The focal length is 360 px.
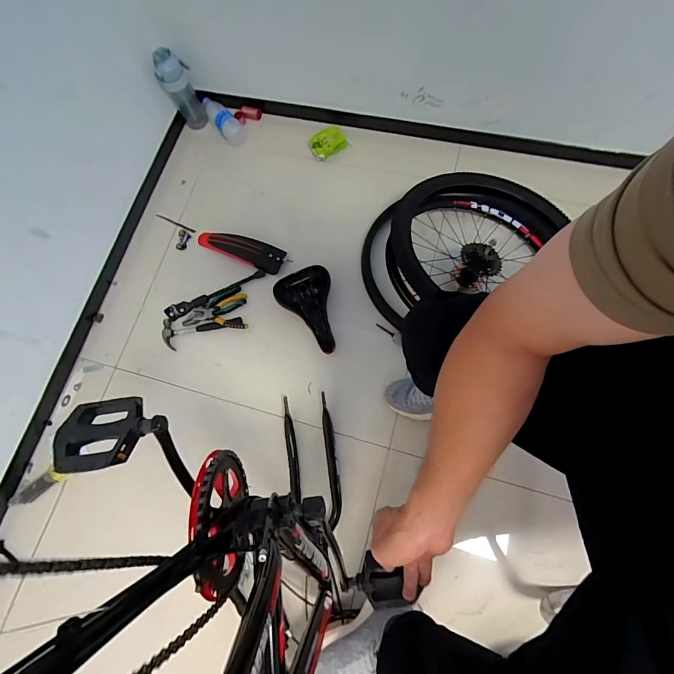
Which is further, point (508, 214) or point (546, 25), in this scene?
point (508, 214)

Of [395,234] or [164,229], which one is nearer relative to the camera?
[395,234]

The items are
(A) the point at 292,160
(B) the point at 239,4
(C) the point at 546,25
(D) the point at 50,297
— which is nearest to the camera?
(B) the point at 239,4

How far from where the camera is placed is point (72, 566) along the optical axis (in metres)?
0.234

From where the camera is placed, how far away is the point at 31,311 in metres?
0.865

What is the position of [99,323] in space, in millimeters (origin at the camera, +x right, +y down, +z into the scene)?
(-696, -39, 1063)

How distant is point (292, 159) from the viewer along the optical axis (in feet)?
3.710

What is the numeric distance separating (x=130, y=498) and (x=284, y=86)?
43.38 inches

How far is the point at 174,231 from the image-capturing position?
1094 millimetres

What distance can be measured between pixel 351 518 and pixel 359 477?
95mm

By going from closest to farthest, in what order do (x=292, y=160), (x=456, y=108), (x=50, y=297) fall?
(x=50, y=297)
(x=456, y=108)
(x=292, y=160)

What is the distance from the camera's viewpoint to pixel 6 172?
776 mm

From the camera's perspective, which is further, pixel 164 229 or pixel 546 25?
pixel 164 229

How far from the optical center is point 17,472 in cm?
97.3

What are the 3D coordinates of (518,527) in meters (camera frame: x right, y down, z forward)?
(0.429, 0.450, 0.858)

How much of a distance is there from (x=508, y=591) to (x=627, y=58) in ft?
4.342

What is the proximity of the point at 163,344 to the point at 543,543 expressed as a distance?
3.532 feet

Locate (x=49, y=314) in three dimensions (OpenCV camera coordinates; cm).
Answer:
(-72.0, -5.7, 90.8)

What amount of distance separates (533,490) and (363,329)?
0.565 metres

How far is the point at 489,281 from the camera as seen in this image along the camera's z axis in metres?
0.930

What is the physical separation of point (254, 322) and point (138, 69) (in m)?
0.719

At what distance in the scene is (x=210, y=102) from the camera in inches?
44.41

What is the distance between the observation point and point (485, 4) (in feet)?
2.091
